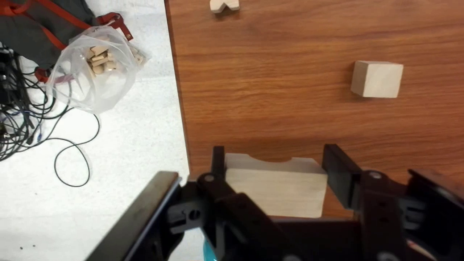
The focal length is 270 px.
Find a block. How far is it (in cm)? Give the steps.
Location: (376, 82)
Opposite edges: (376, 97), (377, 61)
Apparent span = √((377 - 376)² + (97 - 61)²) = 36 px
Real span ≈ 2.9 cm
Distance = focal length · real span / apparent span = 270 · 2.9 / 36 = 21.8 cm
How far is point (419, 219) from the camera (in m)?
0.12
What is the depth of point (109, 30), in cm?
80.0
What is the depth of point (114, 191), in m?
1.17
